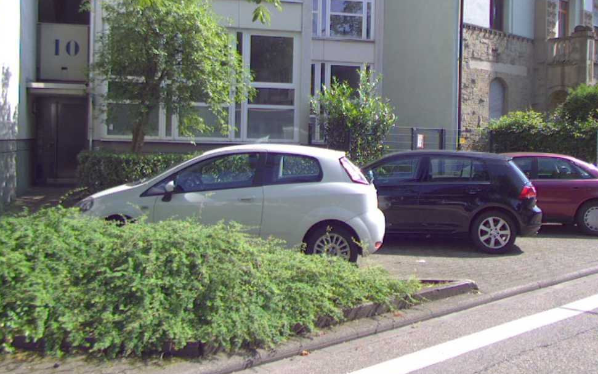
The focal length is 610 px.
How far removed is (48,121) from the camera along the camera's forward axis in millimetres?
15550

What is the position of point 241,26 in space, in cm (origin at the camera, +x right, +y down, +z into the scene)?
(-154, -409, 1593)

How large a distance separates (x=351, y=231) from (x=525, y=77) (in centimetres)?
1854

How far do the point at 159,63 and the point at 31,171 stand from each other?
19.6ft

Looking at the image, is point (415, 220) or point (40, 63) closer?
point (415, 220)

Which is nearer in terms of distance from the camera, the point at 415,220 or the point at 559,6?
the point at 415,220

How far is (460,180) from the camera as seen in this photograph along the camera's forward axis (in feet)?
34.5

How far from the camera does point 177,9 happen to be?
11779 mm

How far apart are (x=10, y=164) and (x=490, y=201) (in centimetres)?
965

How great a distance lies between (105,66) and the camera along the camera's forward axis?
12.7 metres

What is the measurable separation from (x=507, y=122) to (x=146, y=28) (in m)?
12.4

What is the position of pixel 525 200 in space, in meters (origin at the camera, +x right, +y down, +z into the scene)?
(3.23, 0.18, 8.89)

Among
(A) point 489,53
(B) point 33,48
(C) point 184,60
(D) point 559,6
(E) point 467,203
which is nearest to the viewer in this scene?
(E) point 467,203

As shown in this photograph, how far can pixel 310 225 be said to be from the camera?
710 centimetres

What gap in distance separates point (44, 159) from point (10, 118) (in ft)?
10.2

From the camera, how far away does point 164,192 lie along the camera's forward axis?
7262mm

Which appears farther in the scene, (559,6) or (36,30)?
(559,6)

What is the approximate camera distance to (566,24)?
2579cm

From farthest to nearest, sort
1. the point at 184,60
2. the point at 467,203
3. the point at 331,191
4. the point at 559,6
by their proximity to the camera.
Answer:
the point at 559,6, the point at 184,60, the point at 467,203, the point at 331,191

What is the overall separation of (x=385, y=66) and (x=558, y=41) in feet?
22.3

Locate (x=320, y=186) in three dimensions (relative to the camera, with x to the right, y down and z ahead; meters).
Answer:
(0.24, -0.01, 7.11)

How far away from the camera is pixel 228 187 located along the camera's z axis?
7.15 meters

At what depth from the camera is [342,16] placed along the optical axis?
25786mm
